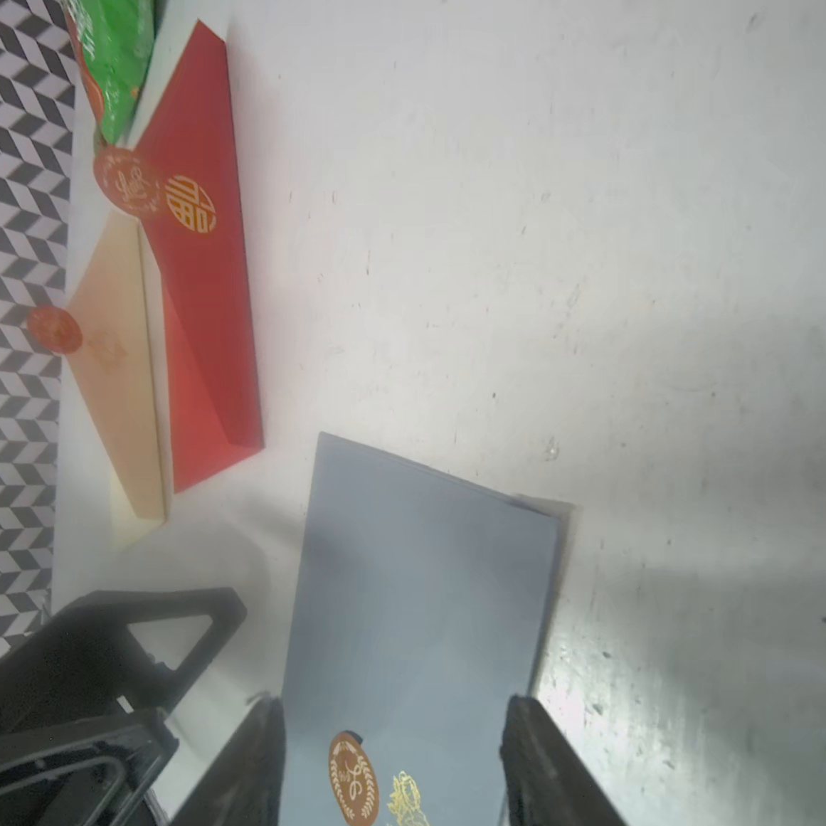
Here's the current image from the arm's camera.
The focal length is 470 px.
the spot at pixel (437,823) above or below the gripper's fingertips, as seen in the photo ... below
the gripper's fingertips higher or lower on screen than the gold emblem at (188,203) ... lower
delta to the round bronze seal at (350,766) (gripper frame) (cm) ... left 0.7, down 8.8, forward 4.4
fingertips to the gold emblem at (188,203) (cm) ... left 8.4, up 8.4, forward 17.7
